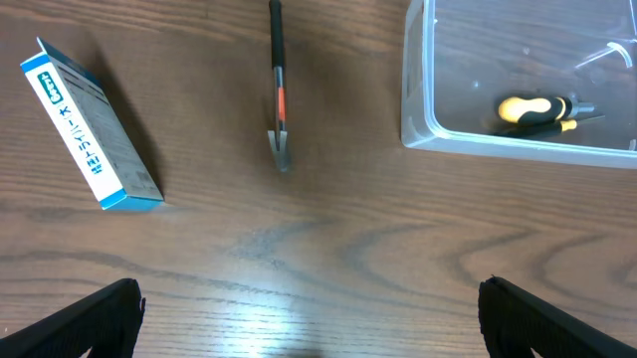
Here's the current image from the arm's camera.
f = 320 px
Which way should the gripper drift, left or right, to bump into the box near (67, 89)?
left
Turning the image 90 degrees counterclockwise, in which half would the box near (67, 89) land, bottom or top?
bottom
